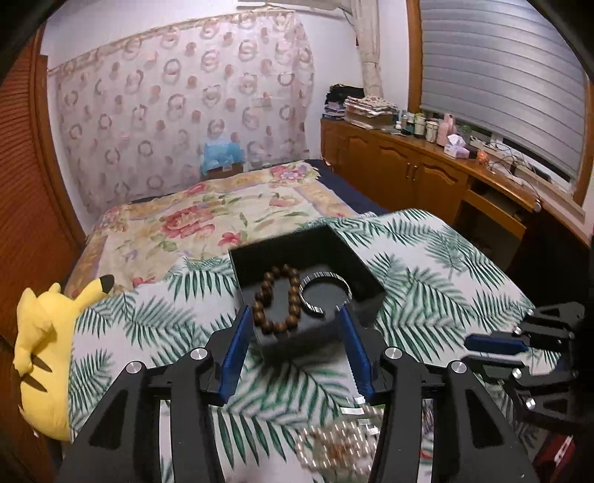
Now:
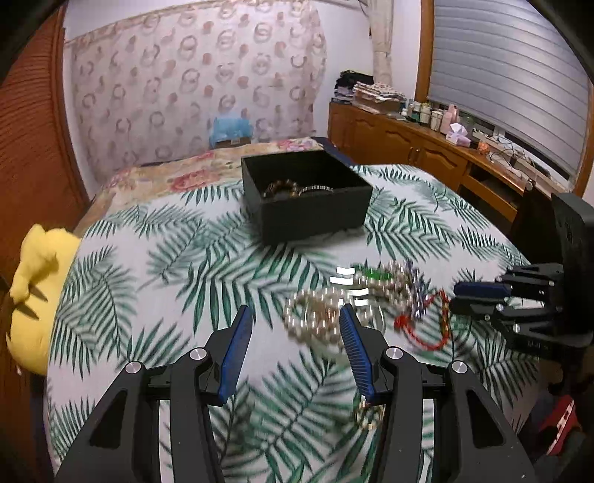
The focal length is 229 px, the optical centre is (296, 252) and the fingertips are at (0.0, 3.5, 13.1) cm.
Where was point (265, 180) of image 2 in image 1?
[259, 271]
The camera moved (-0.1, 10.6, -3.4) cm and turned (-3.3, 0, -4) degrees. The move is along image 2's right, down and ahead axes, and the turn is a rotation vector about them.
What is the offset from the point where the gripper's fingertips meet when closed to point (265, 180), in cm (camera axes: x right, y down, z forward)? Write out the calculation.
Match in image 1: (259, 271)
Lens distortion: small
Corrected for the turn = (259, 271) rotated by (3.3, 0, 4) degrees = (258, 255)
Shift in y = 255 - 180 = 75 px
Pixels from centre = 255 - 252 = 3 px
Depth = (focal length * move down - pixels from centre * move ahead) / shift = (229 * 10.6 - 3 * (-3.4)) / 75 = (2427.4 - (-10.2)) / 75 = 2437.6 / 75 = 32.5 cm
Right of the camera ~ -4.6 cm
Down from the camera ~ -10.7 cm
Offset = (right, down, depth) - fingertips = (-4.6, -10.7, 32.5) - (0.0, 3.5, 13.1) = (-4.6, -14.2, 19.4) cm
Is that point where the fingertips would close? no
